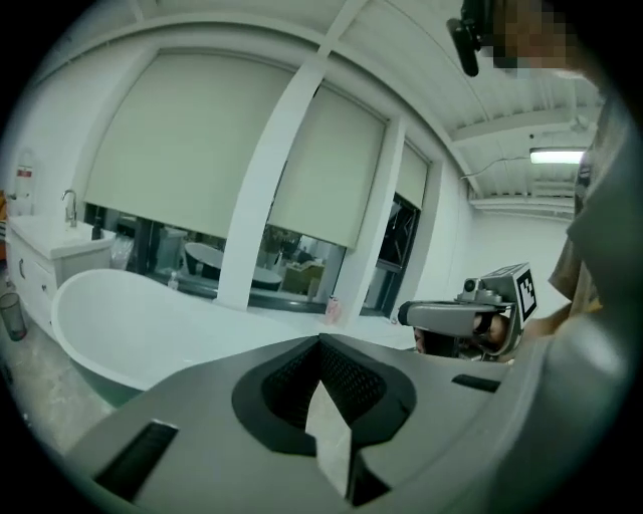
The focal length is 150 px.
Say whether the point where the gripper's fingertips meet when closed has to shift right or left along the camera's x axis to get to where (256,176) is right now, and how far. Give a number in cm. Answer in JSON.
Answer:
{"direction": "left", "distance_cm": 39.9}

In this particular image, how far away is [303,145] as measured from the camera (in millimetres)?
1003

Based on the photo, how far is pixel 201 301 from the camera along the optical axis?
0.764 meters

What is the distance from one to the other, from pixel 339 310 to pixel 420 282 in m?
1.061

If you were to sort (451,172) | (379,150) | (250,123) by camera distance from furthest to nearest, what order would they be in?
(451,172), (379,150), (250,123)

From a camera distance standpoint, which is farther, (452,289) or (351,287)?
(452,289)

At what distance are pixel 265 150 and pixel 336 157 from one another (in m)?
0.590

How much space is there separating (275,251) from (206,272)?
708mm

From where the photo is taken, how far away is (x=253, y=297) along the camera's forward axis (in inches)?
49.68

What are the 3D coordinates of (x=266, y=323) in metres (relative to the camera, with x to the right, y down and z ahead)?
(-0.357, 0.429, 0.906)

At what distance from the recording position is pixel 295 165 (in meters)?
1.017

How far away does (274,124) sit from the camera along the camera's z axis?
0.770 metres

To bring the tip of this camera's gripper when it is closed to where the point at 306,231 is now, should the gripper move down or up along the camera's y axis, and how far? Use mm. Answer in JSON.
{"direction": "up", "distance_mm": 256}

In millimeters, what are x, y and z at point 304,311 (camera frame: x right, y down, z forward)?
(-163, 520, 1407)

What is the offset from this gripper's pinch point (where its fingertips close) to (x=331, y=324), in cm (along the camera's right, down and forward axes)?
(7.4, 54.6, 117.6)

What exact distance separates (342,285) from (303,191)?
35.03 inches

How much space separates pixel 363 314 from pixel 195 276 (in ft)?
6.007

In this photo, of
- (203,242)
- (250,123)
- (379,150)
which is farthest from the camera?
(379,150)

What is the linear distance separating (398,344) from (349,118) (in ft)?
8.428

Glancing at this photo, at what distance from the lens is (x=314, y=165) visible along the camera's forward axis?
106.9cm

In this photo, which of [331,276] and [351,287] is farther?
[331,276]

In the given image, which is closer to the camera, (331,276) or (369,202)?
(369,202)

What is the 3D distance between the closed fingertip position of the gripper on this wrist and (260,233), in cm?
88.5

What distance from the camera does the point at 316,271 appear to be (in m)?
1.518

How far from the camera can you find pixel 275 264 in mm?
1336

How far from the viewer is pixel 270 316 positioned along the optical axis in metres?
1.149

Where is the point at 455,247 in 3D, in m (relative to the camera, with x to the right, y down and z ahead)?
(1.928, -0.149, 1.773)
